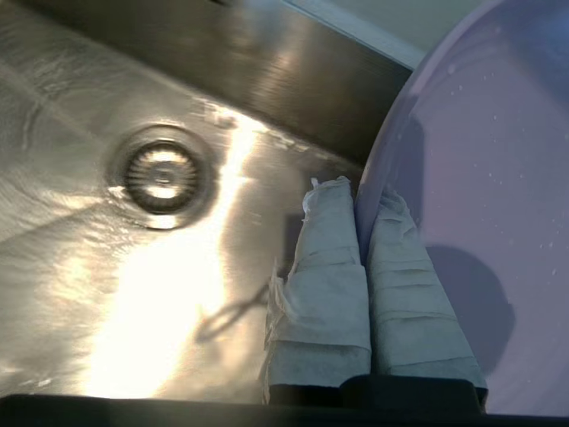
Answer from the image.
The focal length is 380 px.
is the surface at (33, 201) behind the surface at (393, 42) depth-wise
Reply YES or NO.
YES
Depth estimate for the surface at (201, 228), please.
0.416 metres
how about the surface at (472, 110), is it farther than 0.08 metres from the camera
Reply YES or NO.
YES
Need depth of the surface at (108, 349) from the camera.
0.392 metres
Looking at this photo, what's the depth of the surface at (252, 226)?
0.421 metres
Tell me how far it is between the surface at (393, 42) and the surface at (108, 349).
0.379 metres
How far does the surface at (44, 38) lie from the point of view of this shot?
0.419 metres
